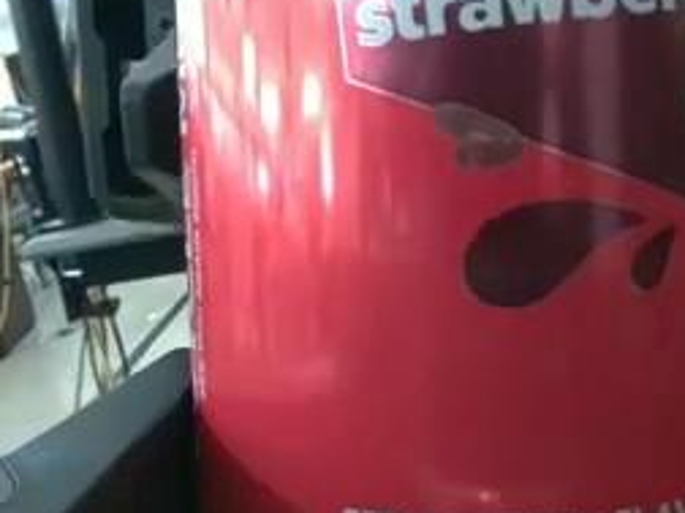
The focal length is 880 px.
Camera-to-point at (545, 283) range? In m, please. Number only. 0.07
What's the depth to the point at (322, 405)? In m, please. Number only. 0.08
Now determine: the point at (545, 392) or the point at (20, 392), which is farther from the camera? point at (20, 392)
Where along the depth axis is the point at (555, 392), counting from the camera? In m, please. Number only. 0.08
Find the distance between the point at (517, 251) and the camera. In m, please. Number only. 0.07
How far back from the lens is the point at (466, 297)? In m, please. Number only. 0.08
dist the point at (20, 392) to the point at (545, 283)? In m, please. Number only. 3.78
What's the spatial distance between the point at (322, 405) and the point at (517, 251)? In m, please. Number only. 0.02
